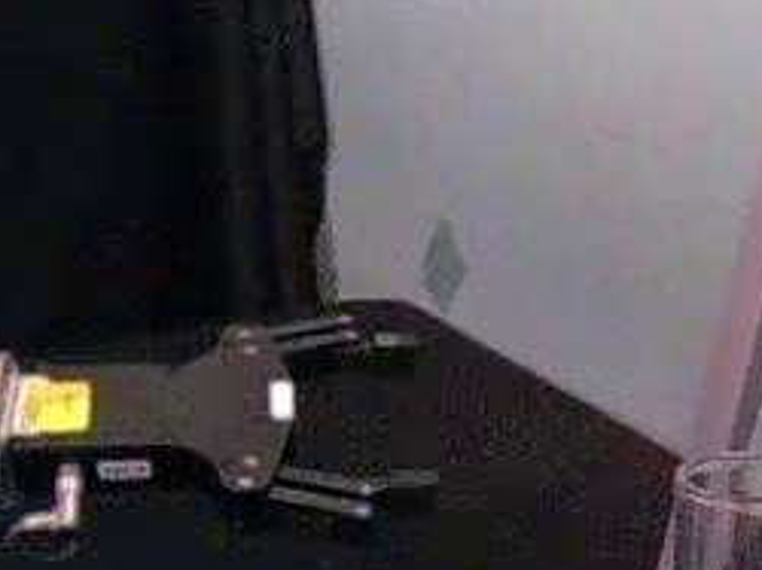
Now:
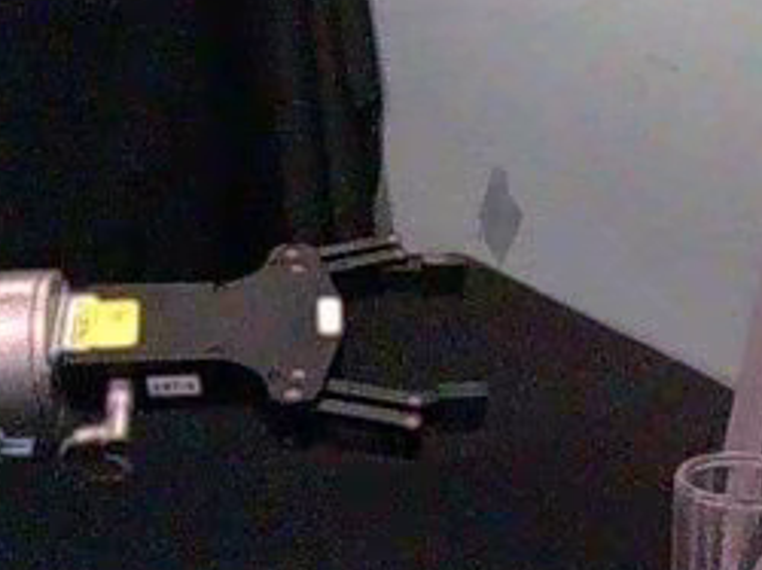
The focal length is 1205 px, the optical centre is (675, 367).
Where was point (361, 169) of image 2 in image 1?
[304, 213]
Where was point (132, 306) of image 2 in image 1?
[83, 389]
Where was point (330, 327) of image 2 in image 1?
[282, 412]
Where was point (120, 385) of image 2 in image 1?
[70, 470]
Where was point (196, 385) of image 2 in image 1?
[147, 470]
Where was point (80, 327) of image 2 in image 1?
[31, 411]
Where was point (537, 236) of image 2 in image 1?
[483, 289]
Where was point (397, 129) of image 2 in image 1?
[342, 176]
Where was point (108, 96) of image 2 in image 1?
[48, 135]
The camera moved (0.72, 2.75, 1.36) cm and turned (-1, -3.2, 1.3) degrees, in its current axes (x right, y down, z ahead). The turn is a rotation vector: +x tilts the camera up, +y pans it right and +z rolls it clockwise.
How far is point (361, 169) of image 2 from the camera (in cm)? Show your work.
Match in image 1: (304, 213)
Lens distortion: small
With the camera's turn undone = (304, 213) rotated by (1, 3.2, -1.3) degrees = (372, 202)
Parallax in y = 202 - 169 = 33 px
Pixels from centre = 202 - 367 = -165 px
Depth = (focal length * move down - pixels from centre * move ahead) / parallax = (1205 * 2.75 - (-165) * 1.36) / 33 = (3313.75 - (-224.4)) / 33 = 3538.15 / 33 = 107.2 cm
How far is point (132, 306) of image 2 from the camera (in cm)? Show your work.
Match in image 1: (83, 389)
Lens distortion: small
With the camera's turn undone = (83, 389) rotated by (1, 3.2, -1.3) degrees = (165, 380)
Parallax in y = 380 - 306 = 74 px
Pixels from centre = 380 - 367 = 13 px
Depth = (focal length * move down - pixels from centre * move ahead) / parallax = (1205 * 2.75 - 13 * 1.36) / 74 = (3313.75 - 17.68) / 74 = 3296.07 / 74 = 44.5 cm
